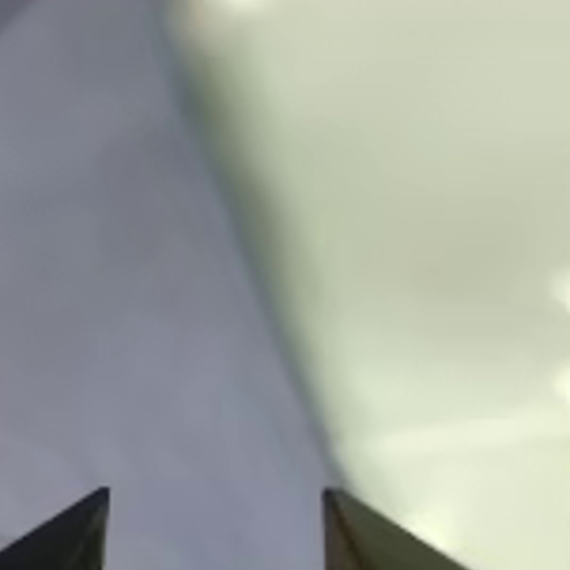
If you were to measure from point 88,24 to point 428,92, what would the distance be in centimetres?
10.0

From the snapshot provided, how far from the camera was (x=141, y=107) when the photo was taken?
0.771 ft

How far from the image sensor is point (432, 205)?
7.76 inches

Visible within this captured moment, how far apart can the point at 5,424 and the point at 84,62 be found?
14.5 centimetres

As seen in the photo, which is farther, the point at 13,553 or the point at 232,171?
the point at 232,171

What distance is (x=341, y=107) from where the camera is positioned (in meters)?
0.20

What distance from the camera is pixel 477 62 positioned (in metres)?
0.18

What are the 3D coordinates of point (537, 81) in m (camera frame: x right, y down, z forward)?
(0.049, -0.040, 0.178)

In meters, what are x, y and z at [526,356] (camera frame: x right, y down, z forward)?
(0.053, 0.016, 0.194)

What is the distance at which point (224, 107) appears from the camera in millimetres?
220

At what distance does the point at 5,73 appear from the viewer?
25.9 cm

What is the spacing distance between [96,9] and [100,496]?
13.1 centimetres

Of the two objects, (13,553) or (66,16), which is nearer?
(13,553)

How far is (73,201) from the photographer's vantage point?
0.852ft

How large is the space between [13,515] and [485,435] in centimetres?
20.8

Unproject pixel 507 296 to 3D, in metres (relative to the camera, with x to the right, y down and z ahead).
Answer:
(0.048, 0.003, 0.193)

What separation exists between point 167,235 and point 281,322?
0.04 m

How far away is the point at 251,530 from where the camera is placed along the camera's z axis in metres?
0.26

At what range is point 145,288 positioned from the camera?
0.25m

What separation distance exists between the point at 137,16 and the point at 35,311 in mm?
107
